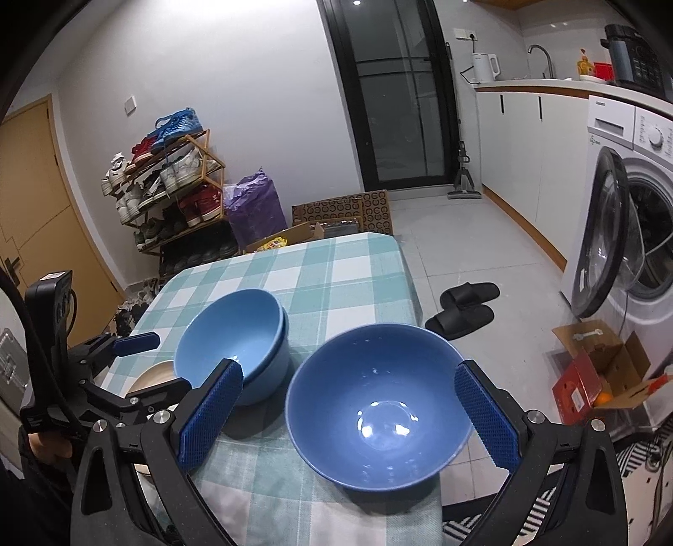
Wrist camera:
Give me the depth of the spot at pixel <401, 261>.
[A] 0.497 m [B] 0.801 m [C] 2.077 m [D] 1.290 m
A

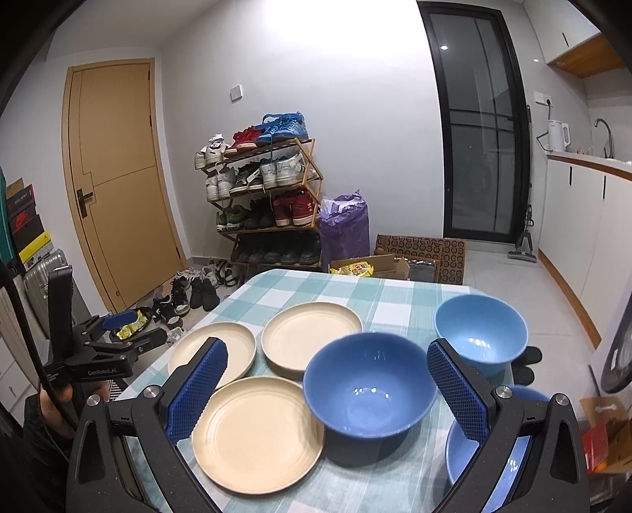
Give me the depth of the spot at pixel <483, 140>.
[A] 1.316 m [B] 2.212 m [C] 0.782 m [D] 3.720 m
A

